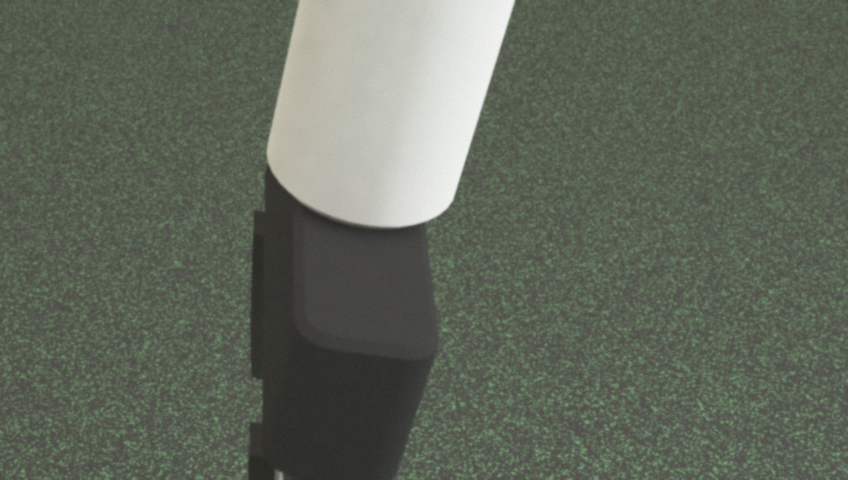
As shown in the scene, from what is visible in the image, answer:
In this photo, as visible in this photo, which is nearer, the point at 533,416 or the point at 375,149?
the point at 375,149

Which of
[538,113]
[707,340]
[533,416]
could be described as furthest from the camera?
[538,113]

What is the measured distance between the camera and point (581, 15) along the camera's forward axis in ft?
7.399

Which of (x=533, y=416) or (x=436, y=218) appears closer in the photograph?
(x=533, y=416)

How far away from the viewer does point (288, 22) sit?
7.278 ft

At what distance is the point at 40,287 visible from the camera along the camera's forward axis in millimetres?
1409

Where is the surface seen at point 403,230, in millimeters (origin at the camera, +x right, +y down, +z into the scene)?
(-4, -2, 348)

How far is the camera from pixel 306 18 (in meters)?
0.327

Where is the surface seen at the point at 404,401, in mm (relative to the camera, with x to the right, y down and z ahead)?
(-4, 33, 325)

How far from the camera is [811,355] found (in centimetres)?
129.1

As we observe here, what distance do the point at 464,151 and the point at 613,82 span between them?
164.5 cm

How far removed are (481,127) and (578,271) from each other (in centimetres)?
40.4

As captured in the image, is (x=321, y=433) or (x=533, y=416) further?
(x=533, y=416)

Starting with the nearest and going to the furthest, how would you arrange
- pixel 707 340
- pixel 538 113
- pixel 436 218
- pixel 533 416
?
1. pixel 533 416
2. pixel 707 340
3. pixel 436 218
4. pixel 538 113

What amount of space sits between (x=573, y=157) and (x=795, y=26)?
63.2 centimetres

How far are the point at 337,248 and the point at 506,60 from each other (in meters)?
1.734

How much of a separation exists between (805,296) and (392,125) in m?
1.122

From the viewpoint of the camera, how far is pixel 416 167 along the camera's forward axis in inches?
13.19

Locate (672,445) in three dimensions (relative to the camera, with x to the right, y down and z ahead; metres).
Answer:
(0.179, 0.148, 1.159)

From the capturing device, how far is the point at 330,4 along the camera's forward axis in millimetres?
318

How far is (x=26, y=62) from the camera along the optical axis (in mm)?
2040

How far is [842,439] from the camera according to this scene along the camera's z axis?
3.831ft

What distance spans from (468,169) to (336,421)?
1364 millimetres
